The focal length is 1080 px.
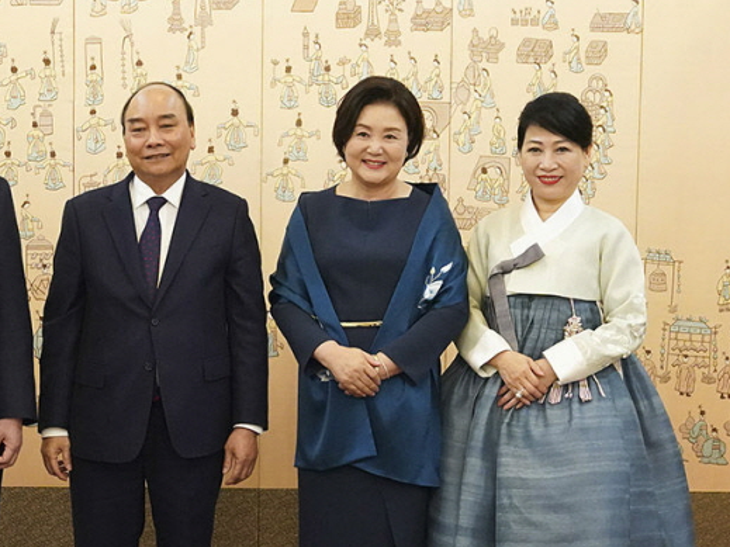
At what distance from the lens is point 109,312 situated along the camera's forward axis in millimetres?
2957

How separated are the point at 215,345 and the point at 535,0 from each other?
6.10ft

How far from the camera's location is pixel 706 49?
161 inches

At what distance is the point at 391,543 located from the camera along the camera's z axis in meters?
2.90

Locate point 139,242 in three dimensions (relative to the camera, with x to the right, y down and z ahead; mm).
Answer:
(-630, -87, 2994)

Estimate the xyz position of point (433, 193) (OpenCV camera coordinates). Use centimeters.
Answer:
(19, -22, 308)

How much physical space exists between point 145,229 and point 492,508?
122 cm

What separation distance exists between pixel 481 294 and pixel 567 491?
0.60 m

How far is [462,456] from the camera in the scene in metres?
2.93

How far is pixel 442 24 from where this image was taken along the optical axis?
3.99 m

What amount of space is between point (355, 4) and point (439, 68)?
379mm

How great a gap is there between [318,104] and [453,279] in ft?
4.05

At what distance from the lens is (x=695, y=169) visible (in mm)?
4106

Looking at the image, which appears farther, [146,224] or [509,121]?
[509,121]

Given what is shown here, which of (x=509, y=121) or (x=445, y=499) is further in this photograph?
(x=509, y=121)

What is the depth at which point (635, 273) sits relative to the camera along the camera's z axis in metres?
2.95

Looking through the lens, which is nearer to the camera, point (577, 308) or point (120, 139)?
point (577, 308)

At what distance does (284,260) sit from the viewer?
307cm

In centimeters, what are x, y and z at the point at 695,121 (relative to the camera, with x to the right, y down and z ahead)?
(119, -55, 410)

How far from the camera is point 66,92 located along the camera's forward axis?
3882mm

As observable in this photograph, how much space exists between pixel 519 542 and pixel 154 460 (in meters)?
1.02
